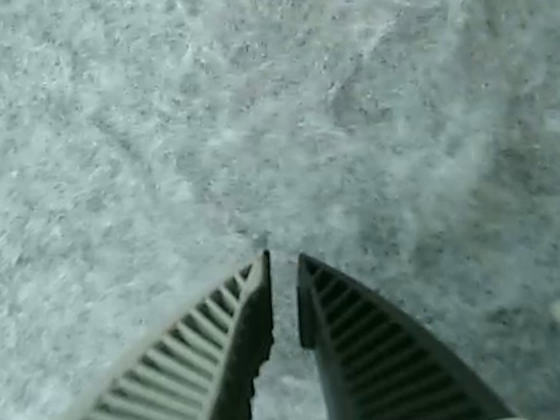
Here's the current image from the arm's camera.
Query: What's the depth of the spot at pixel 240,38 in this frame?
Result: about 169 mm
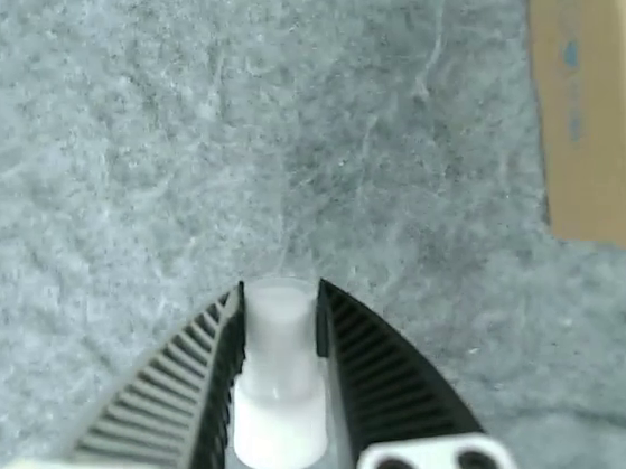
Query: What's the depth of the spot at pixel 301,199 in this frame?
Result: about 193 mm
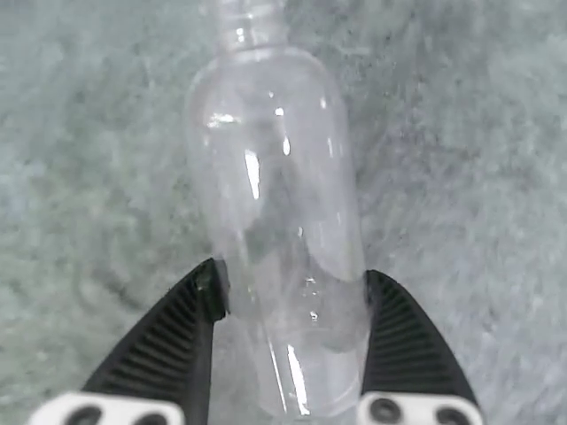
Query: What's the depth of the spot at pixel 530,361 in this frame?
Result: about 192 mm
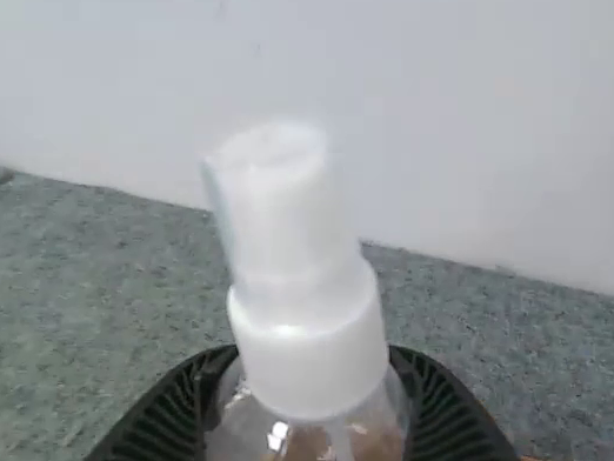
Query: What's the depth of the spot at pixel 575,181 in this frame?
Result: about 320 mm
